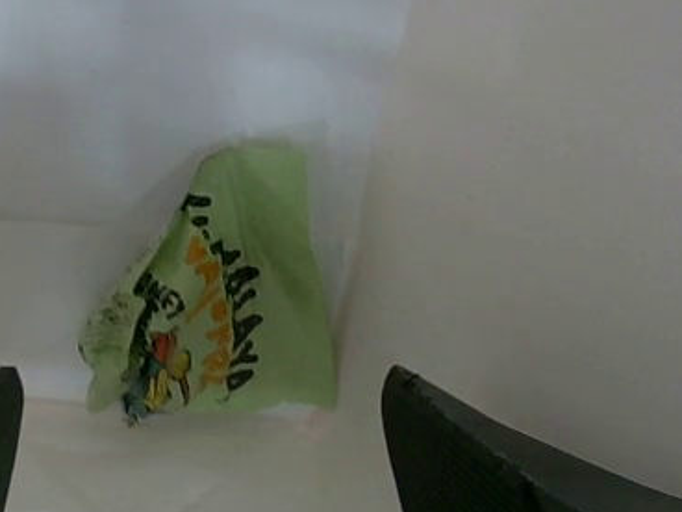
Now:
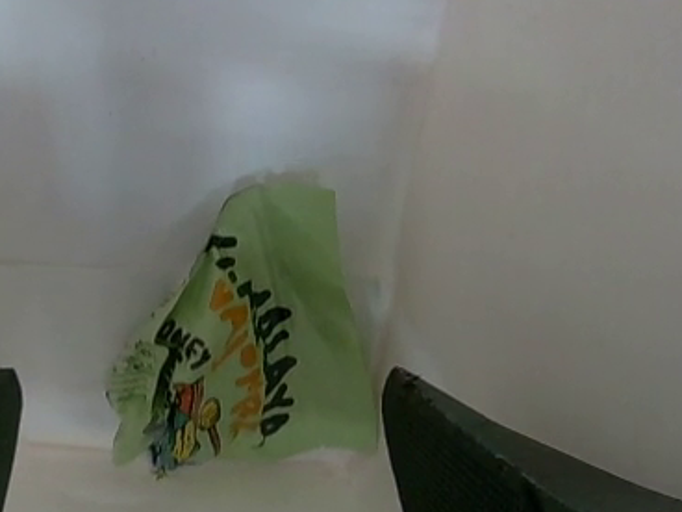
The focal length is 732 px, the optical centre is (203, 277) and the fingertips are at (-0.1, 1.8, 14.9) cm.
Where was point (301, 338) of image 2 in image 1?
[267, 297]
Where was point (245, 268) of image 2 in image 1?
[217, 227]
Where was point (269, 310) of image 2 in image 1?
[238, 269]
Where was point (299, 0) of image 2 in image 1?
out of view
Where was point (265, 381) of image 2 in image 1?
[233, 337]
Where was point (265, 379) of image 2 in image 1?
[233, 335]
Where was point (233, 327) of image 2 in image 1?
[206, 281]
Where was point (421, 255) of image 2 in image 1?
[391, 214]
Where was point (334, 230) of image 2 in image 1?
[304, 194]
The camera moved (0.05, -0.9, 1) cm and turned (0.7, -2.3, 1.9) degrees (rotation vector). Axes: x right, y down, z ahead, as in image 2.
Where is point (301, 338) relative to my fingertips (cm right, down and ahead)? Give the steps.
Same point in image 1: (267, 297)
Lens distortion: small
Corrected for the turn = (267, 297) rotated by (-0.7, 2.3, -1.9) degrees = (298, 303)
Shift in y = 303 - 338 = -35 px
Pixels from centre = 303 - 277 = 26 px
Depth = (focal length * move down - pixels from centre * move ahead) / shift = (732 * (-0.9) - 26 * 1) / (-35) = (-658.8 - 26) / (-35) = -684.8 / (-35) = 19.6 cm
Right of the camera = (x - centre x) * depth / focal length = (301 - 203) * 19.6 / 732 = 2.6 cm
Down from the camera = (y - centre y) * depth / focal length = (338 - 277) * 19.6 / 732 = 1.6 cm
Offset = (right, down, depth) - fingertips = (2.6, 1.6, 19.6) - (-0.1, 1.8, 14.9) = (2.7, -0.2, 4.7) cm
Is that point where the fingertips would close? no
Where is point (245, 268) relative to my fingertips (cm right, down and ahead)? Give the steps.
Same point in image 1: (217, 227)
Lens distortion: small
Corrected for the turn = (217, 227) rotated by (-0.7, 2.3, -1.9) degrees = (245, 235)
Shift in y = 235 - 268 = -33 px
Pixels from centre = 235 - 277 = -42 px
Depth = (focal length * move down - pixels from centre * move ahead) / shift = (732 * (-0.9) - (-42) * 1) / (-33) = (-658.8 - (-42)) / (-33) = -616.8 / (-33) = 18.7 cm
Right of the camera = (x - centre x) * depth / focal length = (245 - 203) * 18.7 / 732 = 1.1 cm
Down from the camera = (y - centre y) * depth / focal length = (268 - 277) * 18.7 / 732 = -0.2 cm
Offset = (right, down, depth) - fingertips = (1.1, -0.2, 18.7) - (-0.1, 1.8, 14.9) = (1.2, -2.0, 3.8) cm
Is that point where the fingertips would close? no
